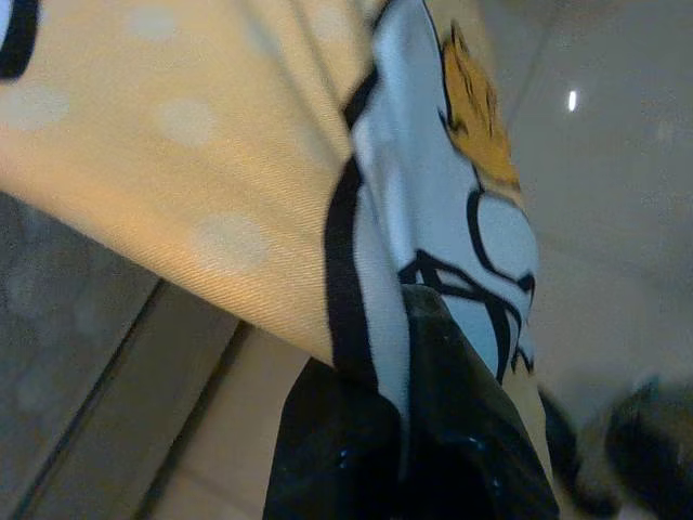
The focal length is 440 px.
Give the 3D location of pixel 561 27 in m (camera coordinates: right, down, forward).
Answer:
(0.426, -0.469, 0.883)

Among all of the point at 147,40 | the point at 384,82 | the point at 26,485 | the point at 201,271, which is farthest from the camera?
the point at 26,485

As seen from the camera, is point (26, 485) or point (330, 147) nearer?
point (330, 147)

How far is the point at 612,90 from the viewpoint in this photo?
0.846 meters

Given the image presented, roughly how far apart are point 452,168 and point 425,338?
80 mm

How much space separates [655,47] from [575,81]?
0.178 metres

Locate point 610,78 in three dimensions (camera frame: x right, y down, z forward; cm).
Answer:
(50.5, -35.3, 85.1)

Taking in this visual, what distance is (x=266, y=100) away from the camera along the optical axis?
85 millimetres

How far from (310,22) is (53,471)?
494 mm

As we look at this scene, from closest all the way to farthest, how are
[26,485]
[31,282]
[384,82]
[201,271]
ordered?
[201,271] < [384,82] < [31,282] < [26,485]

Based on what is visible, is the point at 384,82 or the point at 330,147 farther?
the point at 384,82

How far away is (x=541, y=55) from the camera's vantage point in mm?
870

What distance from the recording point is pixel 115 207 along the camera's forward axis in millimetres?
72

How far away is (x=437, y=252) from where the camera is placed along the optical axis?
0.352 feet

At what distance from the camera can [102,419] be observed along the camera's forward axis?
1.488 ft

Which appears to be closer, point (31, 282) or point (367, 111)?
point (367, 111)

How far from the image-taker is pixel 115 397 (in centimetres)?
45.6

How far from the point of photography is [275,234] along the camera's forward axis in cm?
6.8

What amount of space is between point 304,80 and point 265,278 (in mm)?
49

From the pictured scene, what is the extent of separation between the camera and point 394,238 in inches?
3.60

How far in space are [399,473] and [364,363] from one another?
0.016 metres

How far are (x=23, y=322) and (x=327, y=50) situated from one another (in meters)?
0.328

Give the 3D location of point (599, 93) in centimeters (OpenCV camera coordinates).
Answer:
(48.1, -32.1, 84.6)
